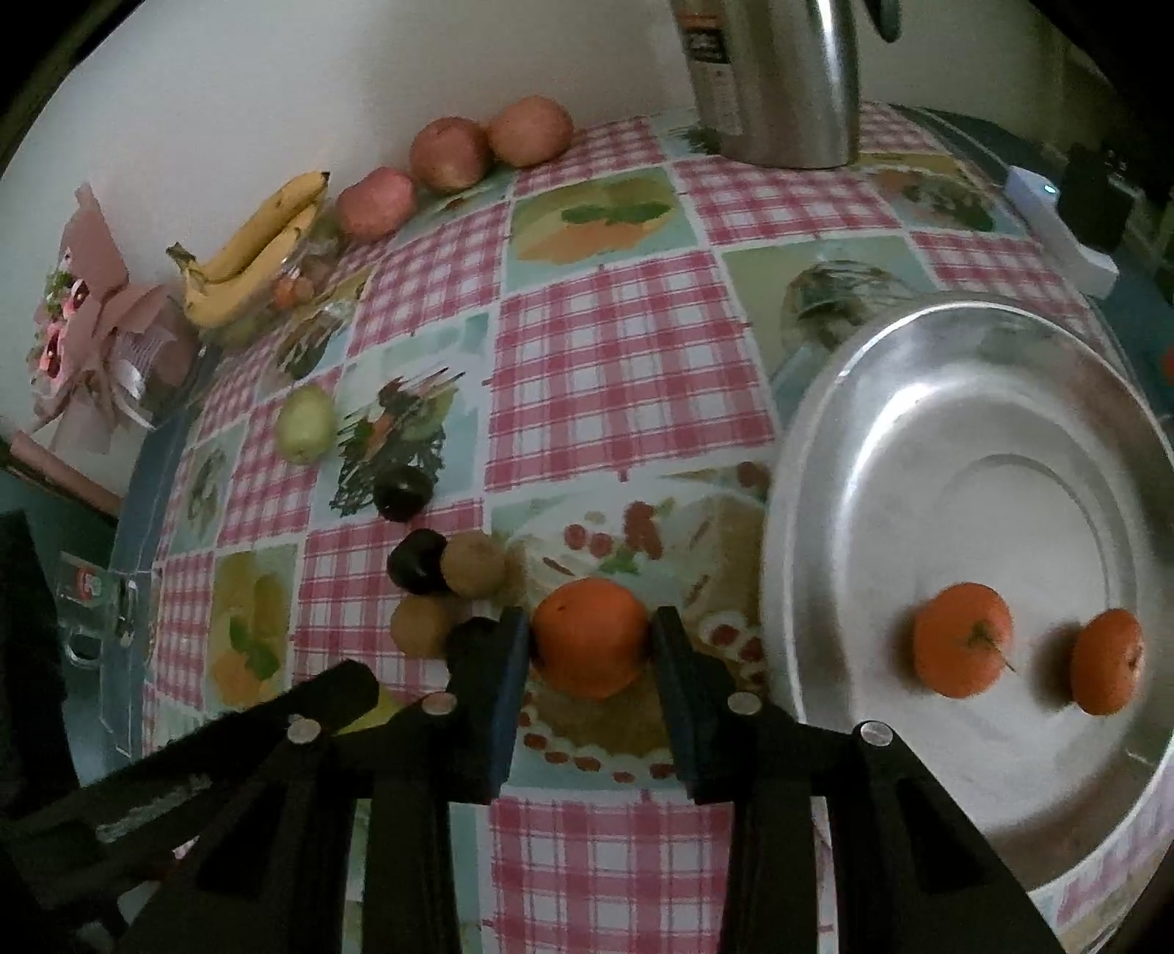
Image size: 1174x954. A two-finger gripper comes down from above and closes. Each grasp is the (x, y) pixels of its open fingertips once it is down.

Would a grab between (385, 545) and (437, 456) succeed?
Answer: Yes

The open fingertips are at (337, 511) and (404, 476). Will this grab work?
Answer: No

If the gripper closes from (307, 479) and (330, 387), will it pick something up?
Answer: Yes

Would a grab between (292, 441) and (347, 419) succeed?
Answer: Yes

